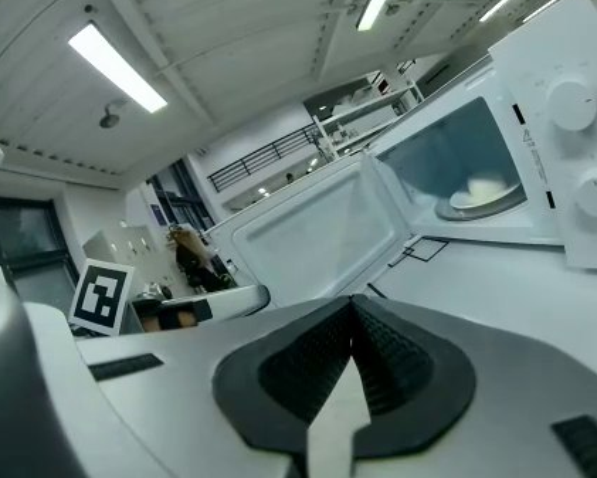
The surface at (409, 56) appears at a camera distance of 270.7 centimetres.
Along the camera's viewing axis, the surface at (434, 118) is 21.3 centimetres out.
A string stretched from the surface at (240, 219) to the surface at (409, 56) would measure 457.0 centimetres.
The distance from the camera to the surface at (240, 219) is 36.0 centimetres.
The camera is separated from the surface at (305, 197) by 38.7 centimetres.
